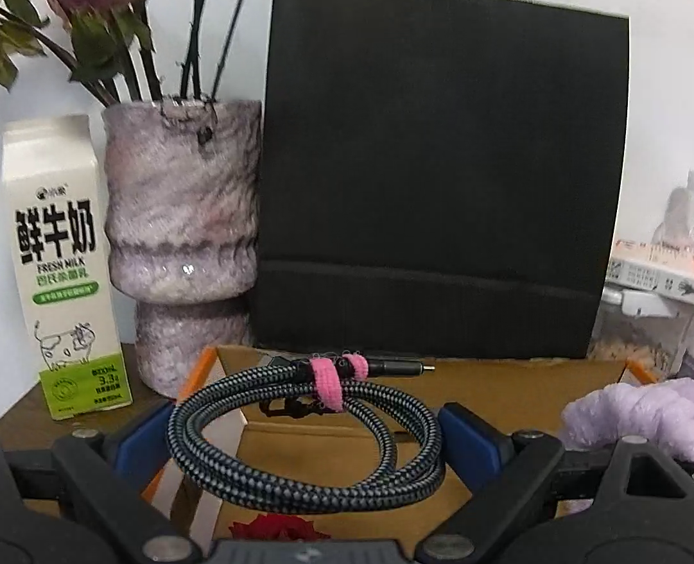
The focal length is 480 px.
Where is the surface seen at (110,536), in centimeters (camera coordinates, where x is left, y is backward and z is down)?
(3.6, -6.0, 4.0)

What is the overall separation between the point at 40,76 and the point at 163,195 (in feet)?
0.892

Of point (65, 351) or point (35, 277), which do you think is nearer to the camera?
point (35, 277)

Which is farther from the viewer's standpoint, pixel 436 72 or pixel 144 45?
pixel 436 72

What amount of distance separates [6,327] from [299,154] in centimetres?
47.0

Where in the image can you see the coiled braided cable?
(306,434)

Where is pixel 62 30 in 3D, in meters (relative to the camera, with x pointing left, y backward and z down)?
(0.227, -0.301, -0.209)

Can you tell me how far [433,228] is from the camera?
32.0 cm

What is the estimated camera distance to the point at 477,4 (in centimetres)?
27.1

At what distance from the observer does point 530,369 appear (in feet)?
1.081

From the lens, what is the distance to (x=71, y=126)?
301 millimetres

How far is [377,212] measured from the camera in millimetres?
320

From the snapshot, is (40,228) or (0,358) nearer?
(40,228)

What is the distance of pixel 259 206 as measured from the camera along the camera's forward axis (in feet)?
1.063

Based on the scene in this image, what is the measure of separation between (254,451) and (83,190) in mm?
221

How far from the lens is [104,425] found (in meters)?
0.330

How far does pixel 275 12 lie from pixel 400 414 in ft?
0.875

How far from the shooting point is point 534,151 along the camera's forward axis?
294mm
